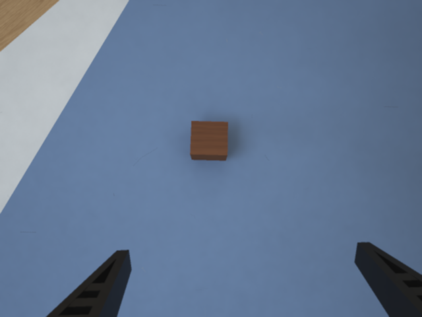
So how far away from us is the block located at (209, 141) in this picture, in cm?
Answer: Approximately 21.6 centimetres.
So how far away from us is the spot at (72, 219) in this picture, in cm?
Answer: Approximately 22.7 centimetres.
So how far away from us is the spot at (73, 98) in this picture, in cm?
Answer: Approximately 24.5 centimetres.
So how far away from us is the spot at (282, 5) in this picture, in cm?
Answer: Approximately 26.2 centimetres.
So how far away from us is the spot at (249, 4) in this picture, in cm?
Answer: Approximately 26.2 centimetres.
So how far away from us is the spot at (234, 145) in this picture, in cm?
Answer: Approximately 23.9 centimetres.
